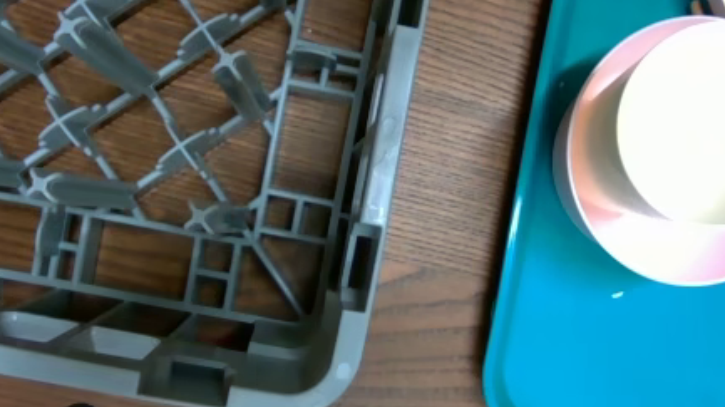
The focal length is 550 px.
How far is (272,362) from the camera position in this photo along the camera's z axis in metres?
0.21

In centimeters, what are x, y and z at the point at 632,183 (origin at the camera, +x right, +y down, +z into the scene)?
(9.8, -0.7, 19.8)

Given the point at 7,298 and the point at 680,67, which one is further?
the point at 7,298

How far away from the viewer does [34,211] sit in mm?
270

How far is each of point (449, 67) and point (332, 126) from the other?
68mm

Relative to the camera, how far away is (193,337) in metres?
0.27

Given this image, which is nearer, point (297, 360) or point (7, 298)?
point (297, 360)

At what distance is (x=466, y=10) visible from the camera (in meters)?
0.29

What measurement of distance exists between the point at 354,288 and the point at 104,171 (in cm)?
16.3

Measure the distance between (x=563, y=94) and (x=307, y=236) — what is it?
15.2 centimetres

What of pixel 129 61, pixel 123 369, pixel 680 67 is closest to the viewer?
pixel 123 369

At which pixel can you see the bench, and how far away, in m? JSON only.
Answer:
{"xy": [441, 275], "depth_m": 0.283}

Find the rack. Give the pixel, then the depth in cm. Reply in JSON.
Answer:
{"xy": [164, 191], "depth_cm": 27.6}

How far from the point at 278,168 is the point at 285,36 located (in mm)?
67

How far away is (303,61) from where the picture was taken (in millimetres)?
277

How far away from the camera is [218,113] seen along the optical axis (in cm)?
28.0

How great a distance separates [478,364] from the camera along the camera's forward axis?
0.28 meters

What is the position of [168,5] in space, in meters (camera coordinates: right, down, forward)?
(-0.097, -0.098, 0.279)

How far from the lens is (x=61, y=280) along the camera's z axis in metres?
0.27
